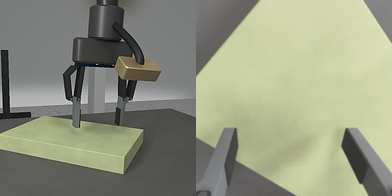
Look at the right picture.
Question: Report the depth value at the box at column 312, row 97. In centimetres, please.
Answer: 14.5 centimetres

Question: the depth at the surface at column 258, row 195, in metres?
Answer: 0.240 metres

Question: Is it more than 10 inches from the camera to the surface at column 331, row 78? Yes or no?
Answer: No

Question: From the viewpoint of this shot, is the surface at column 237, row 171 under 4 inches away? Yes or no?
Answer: No

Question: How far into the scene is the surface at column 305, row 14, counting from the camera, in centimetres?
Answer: 11.5 centimetres

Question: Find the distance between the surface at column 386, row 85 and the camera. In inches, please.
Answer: 5.9 inches

